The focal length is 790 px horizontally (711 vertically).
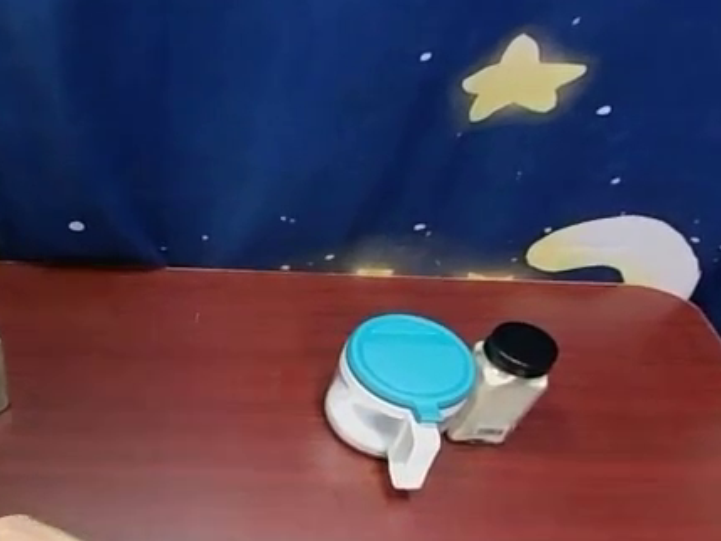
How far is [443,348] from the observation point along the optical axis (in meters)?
0.55

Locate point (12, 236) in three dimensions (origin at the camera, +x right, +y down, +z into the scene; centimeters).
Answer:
(-27.2, -3.1, 59.0)

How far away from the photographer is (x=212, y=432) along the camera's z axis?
1.794 ft

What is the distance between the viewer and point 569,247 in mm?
738

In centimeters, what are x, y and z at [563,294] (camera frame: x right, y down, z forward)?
(17.1, 2.4, 75.4)

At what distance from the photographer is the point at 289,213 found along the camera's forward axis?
0.64 metres

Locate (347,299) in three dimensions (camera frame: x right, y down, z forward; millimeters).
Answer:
(-12, 27, 680)

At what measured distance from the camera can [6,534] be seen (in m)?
0.29

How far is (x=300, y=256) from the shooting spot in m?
0.68

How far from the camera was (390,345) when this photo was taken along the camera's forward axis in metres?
0.54

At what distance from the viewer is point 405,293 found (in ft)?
2.31

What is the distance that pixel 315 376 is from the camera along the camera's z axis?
1.983 ft
